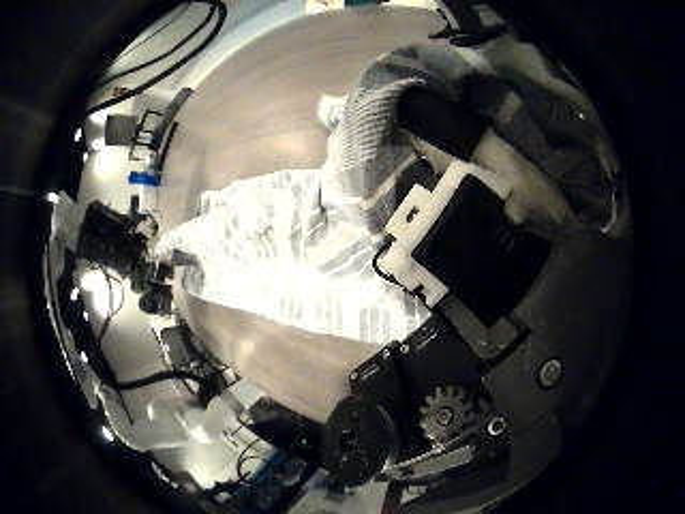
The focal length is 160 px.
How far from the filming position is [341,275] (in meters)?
0.19

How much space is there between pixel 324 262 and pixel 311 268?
0.085 ft

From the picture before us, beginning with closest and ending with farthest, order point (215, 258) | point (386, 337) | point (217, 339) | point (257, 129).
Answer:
1. point (386, 337)
2. point (257, 129)
3. point (215, 258)
4. point (217, 339)

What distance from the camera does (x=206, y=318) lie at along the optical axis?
15.01 inches

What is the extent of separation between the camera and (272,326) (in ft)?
0.88

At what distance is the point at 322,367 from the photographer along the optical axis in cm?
23.8

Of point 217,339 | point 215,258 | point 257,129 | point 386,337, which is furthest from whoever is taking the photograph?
point 217,339

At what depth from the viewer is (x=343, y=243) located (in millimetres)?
176

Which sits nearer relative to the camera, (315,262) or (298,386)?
(315,262)

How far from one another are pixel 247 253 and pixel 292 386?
11.47 inches

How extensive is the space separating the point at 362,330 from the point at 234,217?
0.28 metres

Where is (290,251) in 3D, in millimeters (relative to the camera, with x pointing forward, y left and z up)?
(218, 64, 2)

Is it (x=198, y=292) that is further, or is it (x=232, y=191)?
(x=198, y=292)

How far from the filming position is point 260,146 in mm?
242

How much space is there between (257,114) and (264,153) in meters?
0.11

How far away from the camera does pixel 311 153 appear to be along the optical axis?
20.6cm

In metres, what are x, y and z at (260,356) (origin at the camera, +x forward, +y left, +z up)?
(0.299, 0.170, -0.231)

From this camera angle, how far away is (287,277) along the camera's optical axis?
0.23 metres

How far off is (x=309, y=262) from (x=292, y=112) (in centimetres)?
25.3

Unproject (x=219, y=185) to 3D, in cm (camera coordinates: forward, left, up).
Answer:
(29.4, 26.1, 15.1)

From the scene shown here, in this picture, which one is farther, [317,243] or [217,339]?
[217,339]

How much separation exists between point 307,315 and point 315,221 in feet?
0.43

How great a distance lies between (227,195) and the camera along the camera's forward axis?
0.860ft
